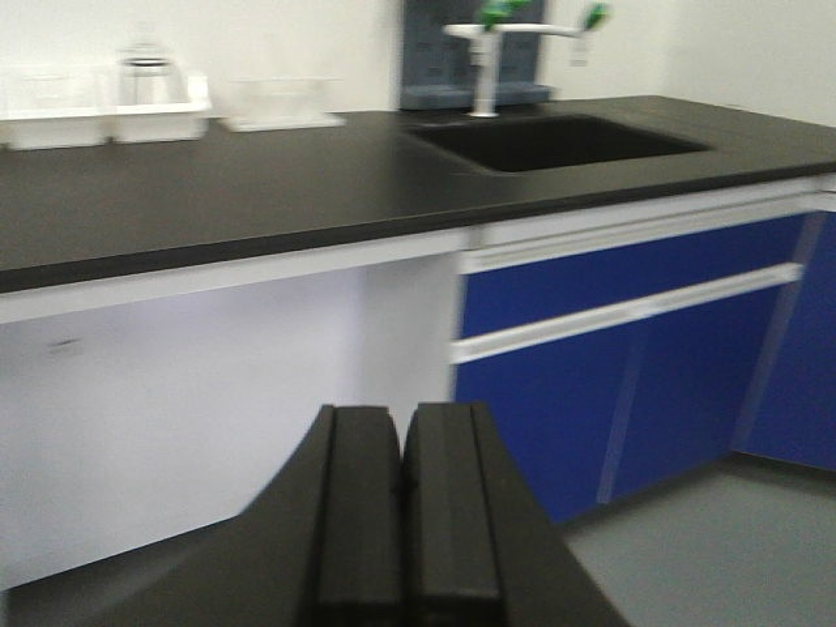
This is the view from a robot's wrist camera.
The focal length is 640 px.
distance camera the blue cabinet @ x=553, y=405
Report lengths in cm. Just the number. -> 108.2
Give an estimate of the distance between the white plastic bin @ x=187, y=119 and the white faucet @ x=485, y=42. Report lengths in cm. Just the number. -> 60.6
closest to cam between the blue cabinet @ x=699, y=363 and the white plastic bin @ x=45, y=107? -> white plastic bin
